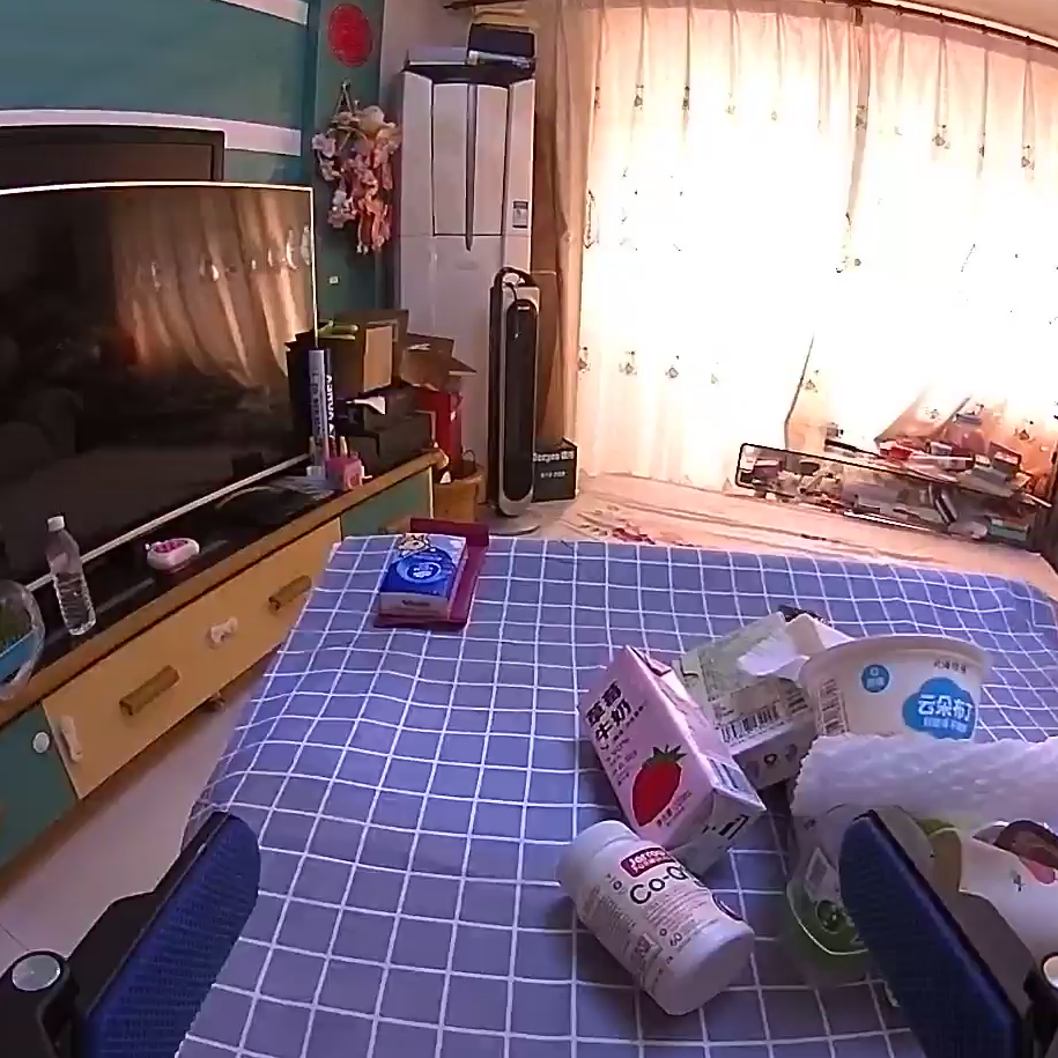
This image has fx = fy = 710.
- In a horizontally flipped copy of this image, which side of the blue tissue pack would the TV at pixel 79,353 be on, left or right?
- Right
- If a waterline drawn on the image rose steadily from its bottom edge, which of the bottle at pixel 637,901 or the blue tissue pack would it reach last?
- The blue tissue pack
- If you crop this photo from the bottom edge upward, is the TV the last of the two to be cut away, compared with the bottle at pixel 637,901?
- Yes
- If a plate must go to the right of both the blue tissue pack and the TV in the image, which one must it go beside, the blue tissue pack or the TV?
- The blue tissue pack
- If the TV and the blue tissue pack swapped places, would the TV look smaller to the camera afterward?
- No
